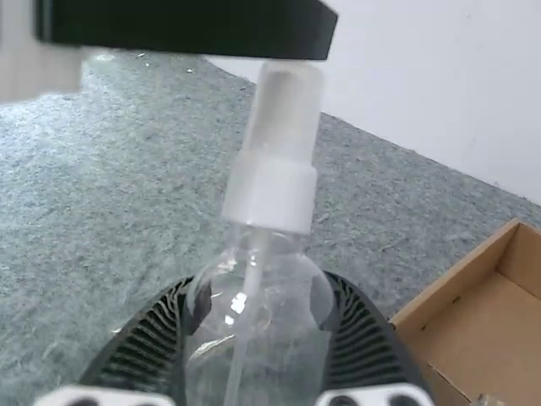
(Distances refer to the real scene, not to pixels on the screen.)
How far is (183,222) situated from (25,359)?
136 mm

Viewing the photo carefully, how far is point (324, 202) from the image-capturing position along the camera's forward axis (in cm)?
36.3

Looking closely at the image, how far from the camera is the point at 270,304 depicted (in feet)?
0.36

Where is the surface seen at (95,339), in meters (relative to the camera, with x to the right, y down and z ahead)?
(-0.109, 0.082, 0.230)

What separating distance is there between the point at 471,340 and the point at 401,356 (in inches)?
8.74

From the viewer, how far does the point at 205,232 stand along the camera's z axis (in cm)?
30.4

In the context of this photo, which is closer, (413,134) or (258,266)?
(258,266)

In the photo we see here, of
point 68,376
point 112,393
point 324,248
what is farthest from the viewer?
point 324,248

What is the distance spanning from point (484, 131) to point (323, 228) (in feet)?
0.73

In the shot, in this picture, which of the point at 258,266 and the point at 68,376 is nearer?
the point at 258,266

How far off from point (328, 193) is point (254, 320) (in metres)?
0.28

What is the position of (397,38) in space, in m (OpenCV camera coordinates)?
(0.136, -0.186, 0.432)

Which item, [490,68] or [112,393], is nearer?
[112,393]

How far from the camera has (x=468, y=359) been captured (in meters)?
0.26

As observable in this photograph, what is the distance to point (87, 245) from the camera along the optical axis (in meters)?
0.28

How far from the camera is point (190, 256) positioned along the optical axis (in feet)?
0.93

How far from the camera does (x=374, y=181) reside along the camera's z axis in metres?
0.40

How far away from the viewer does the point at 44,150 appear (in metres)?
0.37

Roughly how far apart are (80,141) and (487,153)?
43.1 centimetres

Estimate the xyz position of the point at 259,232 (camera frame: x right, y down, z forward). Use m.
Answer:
(-0.005, 0.008, 0.108)

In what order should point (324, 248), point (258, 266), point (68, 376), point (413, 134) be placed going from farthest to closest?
point (413, 134), point (324, 248), point (68, 376), point (258, 266)

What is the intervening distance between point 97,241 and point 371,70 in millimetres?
361

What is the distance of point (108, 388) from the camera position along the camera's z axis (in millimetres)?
77
